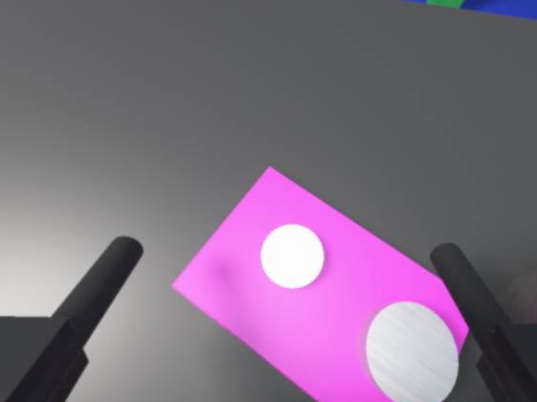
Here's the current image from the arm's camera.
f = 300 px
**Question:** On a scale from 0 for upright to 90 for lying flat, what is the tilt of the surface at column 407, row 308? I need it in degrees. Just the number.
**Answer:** 90

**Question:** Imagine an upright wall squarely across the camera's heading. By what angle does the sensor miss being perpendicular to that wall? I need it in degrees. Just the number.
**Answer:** 20

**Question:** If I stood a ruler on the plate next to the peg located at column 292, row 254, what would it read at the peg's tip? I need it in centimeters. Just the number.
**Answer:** 0.7

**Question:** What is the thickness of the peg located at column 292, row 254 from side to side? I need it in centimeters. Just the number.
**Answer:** 3.0

